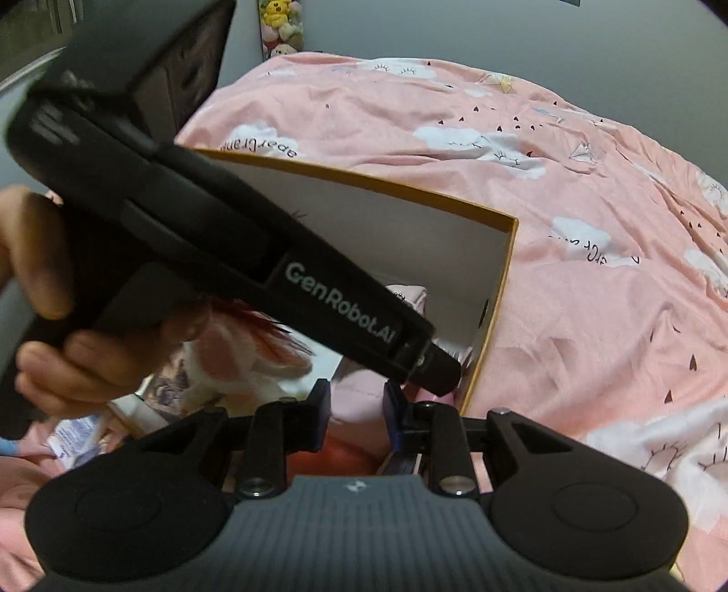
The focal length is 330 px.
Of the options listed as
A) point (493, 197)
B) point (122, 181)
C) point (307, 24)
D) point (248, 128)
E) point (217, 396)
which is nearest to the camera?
point (122, 181)

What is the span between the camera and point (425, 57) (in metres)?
1.527

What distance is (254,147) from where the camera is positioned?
1.575ft

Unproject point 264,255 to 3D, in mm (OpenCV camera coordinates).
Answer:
(-20, -11, 69)

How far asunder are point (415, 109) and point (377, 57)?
62.33 inches

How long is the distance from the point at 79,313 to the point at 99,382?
27mm

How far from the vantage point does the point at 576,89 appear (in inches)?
50.22

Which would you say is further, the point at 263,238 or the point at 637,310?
the point at 637,310

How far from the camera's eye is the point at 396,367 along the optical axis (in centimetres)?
10.5

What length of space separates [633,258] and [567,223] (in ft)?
0.372

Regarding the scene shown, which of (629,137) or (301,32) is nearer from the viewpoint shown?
(629,137)

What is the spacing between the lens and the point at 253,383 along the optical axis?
0.206m

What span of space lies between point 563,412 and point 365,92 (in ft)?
1.875

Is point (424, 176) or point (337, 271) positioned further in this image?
point (424, 176)

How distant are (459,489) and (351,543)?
0.076ft

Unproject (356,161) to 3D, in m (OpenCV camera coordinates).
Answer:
(-0.004, -0.200, 0.438)

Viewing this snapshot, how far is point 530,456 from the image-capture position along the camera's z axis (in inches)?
2.40

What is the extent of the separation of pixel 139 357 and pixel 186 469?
0.058 metres

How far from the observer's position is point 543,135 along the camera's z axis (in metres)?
0.522

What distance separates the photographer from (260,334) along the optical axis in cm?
23.2

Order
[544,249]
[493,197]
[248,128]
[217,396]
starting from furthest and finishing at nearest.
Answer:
[248,128], [493,197], [544,249], [217,396]

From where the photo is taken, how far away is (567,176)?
484mm

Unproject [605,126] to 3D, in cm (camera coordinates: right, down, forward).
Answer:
(68.1, -50.0, 65.3)
